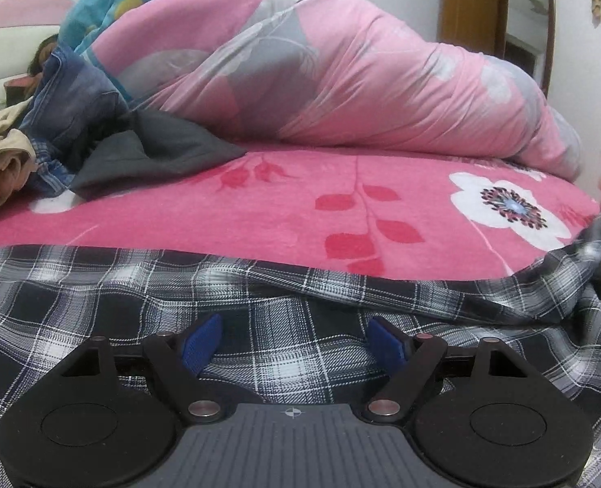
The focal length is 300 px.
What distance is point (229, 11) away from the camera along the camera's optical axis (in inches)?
14.04

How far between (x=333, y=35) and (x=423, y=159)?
259 mm

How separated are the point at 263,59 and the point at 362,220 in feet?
0.89

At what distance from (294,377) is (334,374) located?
18 millimetres

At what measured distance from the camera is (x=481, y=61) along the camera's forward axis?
51.1cm

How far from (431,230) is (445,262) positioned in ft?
0.18

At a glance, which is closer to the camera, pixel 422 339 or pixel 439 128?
pixel 422 339

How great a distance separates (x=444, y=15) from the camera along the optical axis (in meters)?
1.49

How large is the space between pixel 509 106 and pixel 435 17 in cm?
187.8

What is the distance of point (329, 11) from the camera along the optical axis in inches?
15.22

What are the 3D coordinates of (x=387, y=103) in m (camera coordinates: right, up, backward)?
(0.137, 0.222, -0.430)

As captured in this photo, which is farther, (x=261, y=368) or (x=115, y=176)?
(x=115, y=176)

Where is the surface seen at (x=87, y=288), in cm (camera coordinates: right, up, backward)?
(-12.3, -2.6, -14.4)

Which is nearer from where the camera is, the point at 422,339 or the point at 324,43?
the point at 422,339

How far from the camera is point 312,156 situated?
442mm

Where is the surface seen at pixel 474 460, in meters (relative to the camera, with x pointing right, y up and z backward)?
(0.033, -0.040, -0.039)

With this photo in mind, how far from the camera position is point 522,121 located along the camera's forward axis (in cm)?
52.1

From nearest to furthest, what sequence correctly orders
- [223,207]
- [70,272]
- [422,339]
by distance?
[422,339]
[70,272]
[223,207]

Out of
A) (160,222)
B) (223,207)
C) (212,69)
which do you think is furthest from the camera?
(212,69)

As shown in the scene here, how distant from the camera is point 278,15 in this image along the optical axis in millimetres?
363

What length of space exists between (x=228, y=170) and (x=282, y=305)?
0.26 metres

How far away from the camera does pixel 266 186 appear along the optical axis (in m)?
0.34

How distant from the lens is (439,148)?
0.51 m
